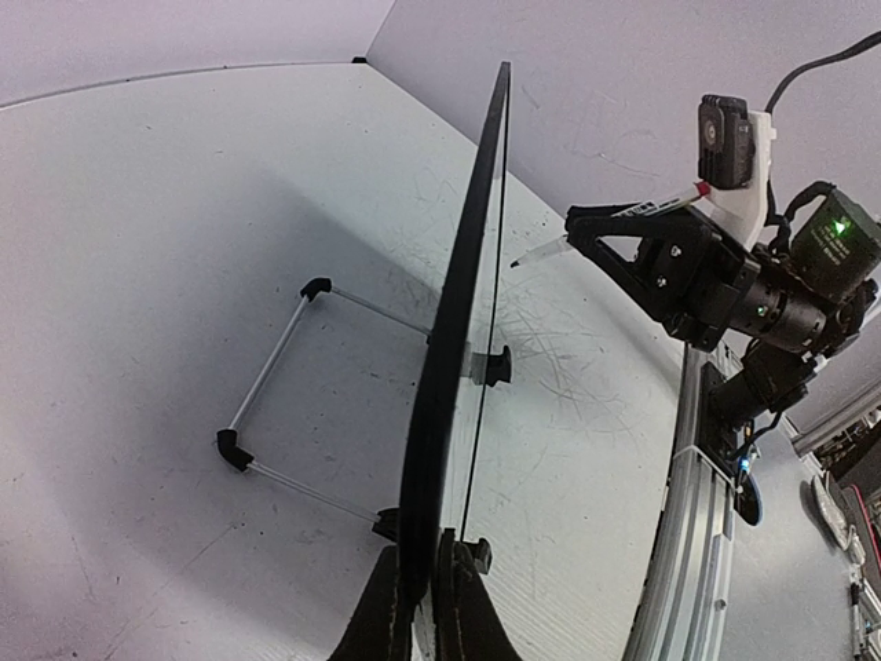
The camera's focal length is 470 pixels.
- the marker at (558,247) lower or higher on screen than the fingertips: higher
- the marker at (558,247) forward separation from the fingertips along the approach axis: 20.1cm
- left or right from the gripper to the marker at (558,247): right
